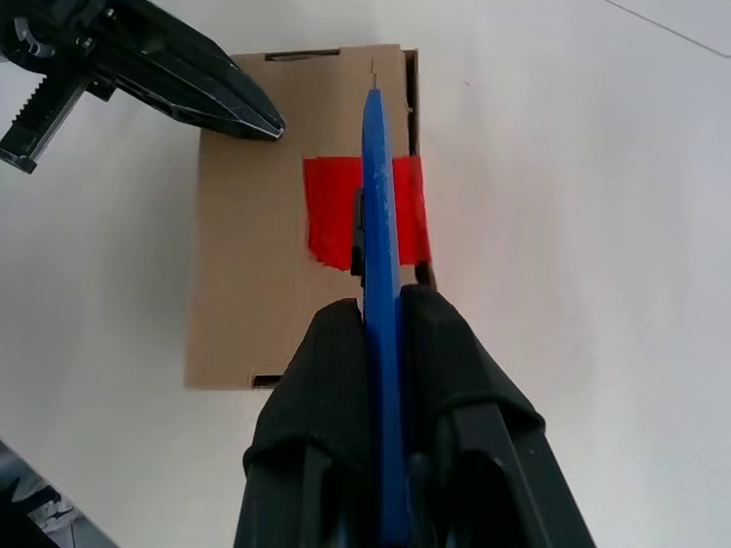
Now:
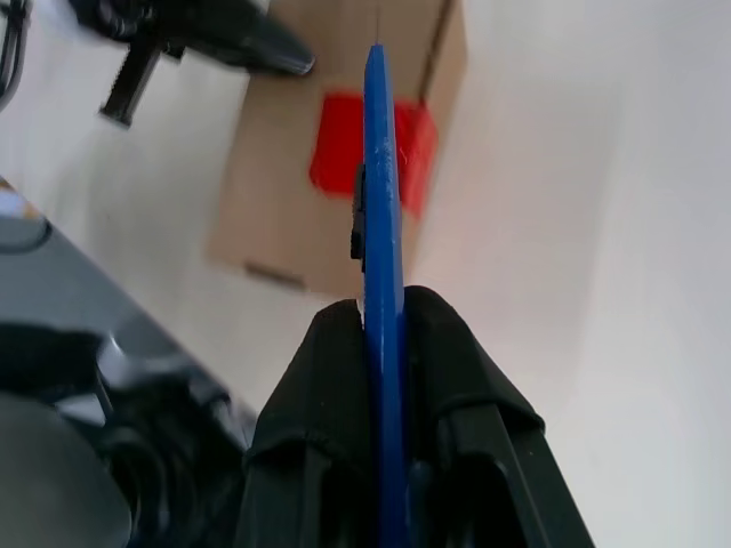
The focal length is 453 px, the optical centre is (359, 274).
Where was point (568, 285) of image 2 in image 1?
hidden
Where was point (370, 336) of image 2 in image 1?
on the gripper
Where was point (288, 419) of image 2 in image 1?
on the gripper
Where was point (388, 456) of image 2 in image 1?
on the gripper
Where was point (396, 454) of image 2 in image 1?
on the gripper
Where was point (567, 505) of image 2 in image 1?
on the gripper
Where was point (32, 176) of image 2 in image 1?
out of view
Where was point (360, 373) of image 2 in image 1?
on the gripper
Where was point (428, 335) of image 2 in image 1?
on the gripper
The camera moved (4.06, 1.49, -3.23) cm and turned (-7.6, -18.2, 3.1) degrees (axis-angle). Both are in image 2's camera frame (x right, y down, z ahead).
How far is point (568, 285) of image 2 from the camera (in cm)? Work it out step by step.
Match in image 1: hidden, so can't triangulate
Estimated depth ≈ 22.9 cm
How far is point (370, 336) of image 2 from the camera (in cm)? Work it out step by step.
Match in image 1: it moves with the camera, so can't triangulate
Estimated depth ≈ 7.1 cm
